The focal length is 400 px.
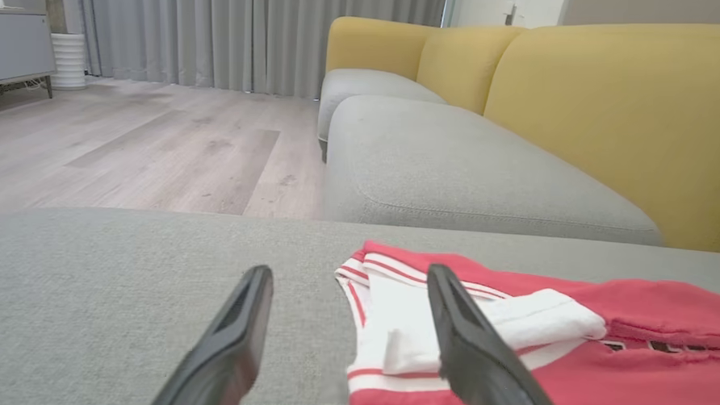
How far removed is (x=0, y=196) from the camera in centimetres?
114.9

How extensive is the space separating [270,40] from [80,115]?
1.74m

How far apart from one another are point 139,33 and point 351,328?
3.85m

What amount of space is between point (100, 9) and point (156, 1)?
1.508 ft

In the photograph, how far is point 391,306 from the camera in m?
0.26

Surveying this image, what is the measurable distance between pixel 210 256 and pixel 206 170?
1368mm

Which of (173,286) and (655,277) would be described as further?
(655,277)

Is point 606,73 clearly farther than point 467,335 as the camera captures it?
Yes

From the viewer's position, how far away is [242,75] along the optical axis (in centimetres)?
349.3

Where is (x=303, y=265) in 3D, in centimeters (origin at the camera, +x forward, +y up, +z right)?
(31.8, -5.1, -4.7)

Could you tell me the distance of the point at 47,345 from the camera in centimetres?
20.8

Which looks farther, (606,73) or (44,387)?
(606,73)

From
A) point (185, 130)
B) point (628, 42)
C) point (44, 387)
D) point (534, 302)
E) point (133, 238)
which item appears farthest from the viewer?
point (185, 130)

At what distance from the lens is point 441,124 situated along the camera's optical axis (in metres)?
1.04

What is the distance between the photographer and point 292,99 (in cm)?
338.3

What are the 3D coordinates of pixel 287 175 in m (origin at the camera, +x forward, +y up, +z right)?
(1.651, 0.111, -0.301)

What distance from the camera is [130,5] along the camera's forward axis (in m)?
3.22

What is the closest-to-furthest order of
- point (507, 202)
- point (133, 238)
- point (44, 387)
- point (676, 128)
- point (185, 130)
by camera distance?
1. point (44, 387)
2. point (133, 238)
3. point (507, 202)
4. point (676, 128)
5. point (185, 130)

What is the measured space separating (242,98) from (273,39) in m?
0.62

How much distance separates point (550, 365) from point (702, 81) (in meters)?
0.74

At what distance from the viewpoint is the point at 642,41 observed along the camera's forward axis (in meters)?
0.89

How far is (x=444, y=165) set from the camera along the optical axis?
720 millimetres

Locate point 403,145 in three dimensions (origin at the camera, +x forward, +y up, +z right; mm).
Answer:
(823, 114, 87)
